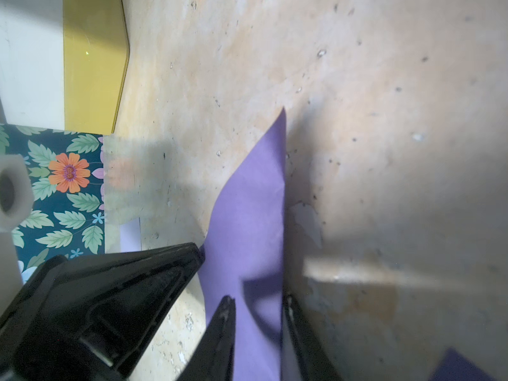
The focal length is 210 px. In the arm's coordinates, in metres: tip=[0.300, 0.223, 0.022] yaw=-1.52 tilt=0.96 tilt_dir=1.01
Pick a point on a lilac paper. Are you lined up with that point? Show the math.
Lilac paper: pixel (240, 271)
Going straight down, the gripper lands at: (263, 302)
Gap right in the picture ≈ -0.017 m
Gap up in the picture ≈ 0.009 m
Picture right, in the arm's axes = (cos(yaw), sin(yaw)) = (cos(-1.52), sin(-1.52)) = (0.051, -0.999)
Picture up, in the arm's axes = (-sin(yaw), cos(yaw)) = (0.999, 0.051)
Move = gap right · picture right + gap up · picture up = -0.017 · (0.051, -0.999) + 0.009 · (0.999, 0.051) = (0.008, 0.017) m
New position = tip + move = (0.300, 0.223) + (0.008, 0.017) = (0.308, 0.240) m
Length of the move = √(0.008² + 0.017²) = 0.019 m
Lined up (within 0.02 m)? 0.019 < 0.02, so yes
